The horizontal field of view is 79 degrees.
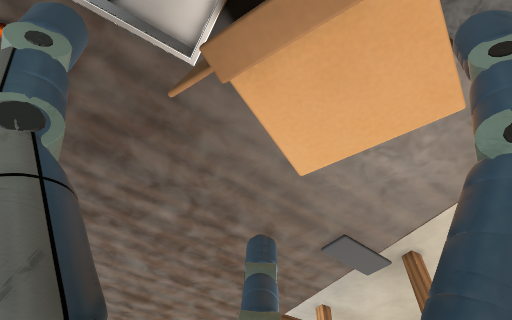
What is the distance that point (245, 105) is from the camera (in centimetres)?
38.8

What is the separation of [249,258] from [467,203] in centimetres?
12.7

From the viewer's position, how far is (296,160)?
0.311 m

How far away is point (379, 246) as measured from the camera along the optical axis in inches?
22.22

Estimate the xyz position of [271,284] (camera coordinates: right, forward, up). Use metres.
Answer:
(0.008, 0.153, -0.061)

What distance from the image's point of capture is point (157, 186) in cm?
48.7

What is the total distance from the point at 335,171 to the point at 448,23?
633mm

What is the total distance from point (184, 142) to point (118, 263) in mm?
363

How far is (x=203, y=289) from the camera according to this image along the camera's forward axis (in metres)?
0.694

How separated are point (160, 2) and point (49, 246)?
300mm

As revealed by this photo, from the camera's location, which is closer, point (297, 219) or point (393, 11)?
point (393, 11)

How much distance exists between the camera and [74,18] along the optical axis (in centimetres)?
10.3

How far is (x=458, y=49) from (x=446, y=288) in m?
0.083

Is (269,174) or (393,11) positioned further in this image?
(269,174)

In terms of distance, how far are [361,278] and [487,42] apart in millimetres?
2189

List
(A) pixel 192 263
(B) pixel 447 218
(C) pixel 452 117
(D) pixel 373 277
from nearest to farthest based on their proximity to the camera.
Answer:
(C) pixel 452 117
(A) pixel 192 263
(B) pixel 447 218
(D) pixel 373 277

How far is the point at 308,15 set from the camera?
141 millimetres

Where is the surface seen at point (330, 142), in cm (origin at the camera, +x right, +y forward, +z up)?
(7.0, 29.5, 1.6)

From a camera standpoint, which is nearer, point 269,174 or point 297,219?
point 269,174

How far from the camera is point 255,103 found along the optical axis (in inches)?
10.68

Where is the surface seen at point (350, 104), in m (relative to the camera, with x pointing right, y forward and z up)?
(0.081, 0.268, 0.047)

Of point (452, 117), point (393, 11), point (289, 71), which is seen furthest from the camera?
point (452, 117)

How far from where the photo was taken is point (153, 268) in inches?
25.40
